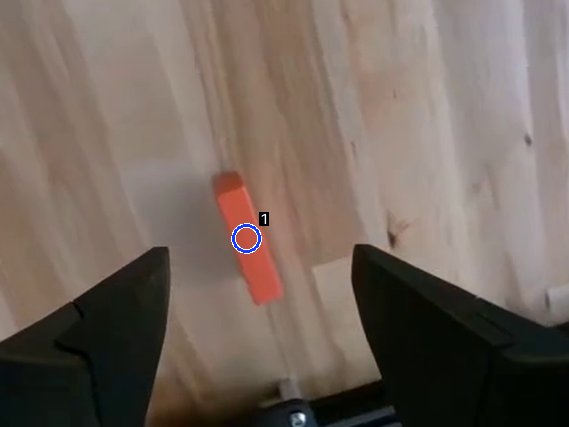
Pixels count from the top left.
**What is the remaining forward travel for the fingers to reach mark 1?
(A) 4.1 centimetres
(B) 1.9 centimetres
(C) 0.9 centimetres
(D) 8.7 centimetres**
(D) 8.7 centimetres

